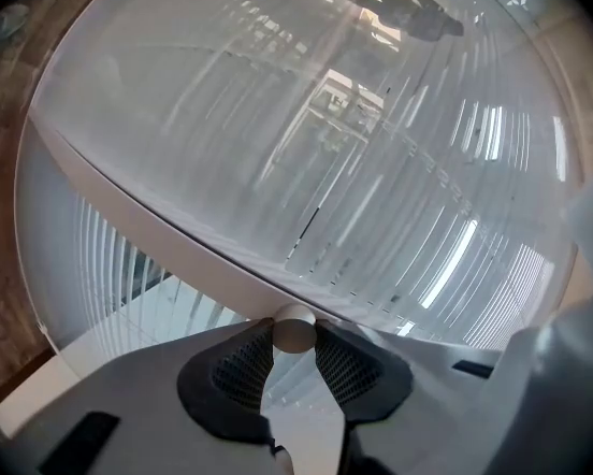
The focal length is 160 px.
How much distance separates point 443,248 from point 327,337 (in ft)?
0.444

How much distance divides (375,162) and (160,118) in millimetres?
181

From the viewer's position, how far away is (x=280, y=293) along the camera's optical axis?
0.339 feet

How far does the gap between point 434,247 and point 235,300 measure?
17.2 centimetres

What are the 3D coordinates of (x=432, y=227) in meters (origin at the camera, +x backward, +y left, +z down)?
(-0.120, -0.120, -0.010)

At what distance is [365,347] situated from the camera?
0.200 ft

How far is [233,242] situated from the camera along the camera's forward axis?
0.116m

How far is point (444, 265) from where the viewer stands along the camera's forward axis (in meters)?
0.127

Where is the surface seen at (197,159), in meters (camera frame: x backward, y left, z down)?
(-0.106, 0.075, -0.060)

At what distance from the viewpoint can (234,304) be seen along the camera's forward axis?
4.04 inches

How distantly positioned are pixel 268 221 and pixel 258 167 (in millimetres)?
40

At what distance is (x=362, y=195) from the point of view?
11.4cm

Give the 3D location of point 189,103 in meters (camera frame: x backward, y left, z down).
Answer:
(-0.095, 0.085, -0.109)

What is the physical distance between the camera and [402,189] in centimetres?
11.4

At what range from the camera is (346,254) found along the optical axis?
122 mm

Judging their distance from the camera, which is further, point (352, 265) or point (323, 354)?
point (352, 265)

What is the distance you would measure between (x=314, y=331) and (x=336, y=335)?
21 millimetres

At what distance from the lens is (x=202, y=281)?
0.326 ft

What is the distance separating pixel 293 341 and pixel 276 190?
0.336ft

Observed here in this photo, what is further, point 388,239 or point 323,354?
point 388,239

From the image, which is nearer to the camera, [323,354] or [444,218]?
[323,354]
